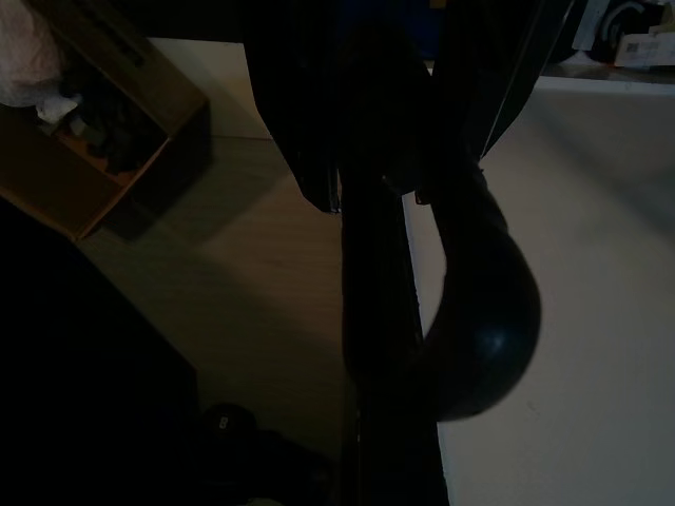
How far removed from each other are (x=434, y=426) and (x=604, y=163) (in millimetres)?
450

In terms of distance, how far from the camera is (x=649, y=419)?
196mm

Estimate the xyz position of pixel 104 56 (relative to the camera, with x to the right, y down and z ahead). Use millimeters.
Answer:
(-300, -260, 527)

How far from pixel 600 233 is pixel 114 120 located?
2.203ft

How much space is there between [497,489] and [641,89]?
625 mm

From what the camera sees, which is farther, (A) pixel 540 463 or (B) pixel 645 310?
(B) pixel 645 310

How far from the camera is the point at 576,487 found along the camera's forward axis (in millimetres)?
169

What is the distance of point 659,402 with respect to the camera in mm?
204

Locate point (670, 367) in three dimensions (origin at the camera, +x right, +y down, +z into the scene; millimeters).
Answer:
(179, 59, 221)

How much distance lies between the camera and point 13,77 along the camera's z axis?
1.768 ft

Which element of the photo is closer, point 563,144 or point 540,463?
point 540,463

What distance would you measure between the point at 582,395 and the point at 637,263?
0.141 metres

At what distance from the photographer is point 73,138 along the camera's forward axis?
0.697 metres

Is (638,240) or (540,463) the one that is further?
(638,240)

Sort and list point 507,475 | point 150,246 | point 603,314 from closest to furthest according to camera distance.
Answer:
point 507,475, point 603,314, point 150,246

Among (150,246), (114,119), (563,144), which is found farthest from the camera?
(150,246)

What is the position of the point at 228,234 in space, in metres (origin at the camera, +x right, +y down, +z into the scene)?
(-0.220, -0.049, 0.828)

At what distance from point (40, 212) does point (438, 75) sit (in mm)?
722

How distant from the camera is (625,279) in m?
0.276

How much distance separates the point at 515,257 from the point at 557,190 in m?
0.364

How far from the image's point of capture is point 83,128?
644mm

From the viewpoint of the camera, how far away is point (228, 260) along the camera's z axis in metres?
0.859

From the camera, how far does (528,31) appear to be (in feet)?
0.190
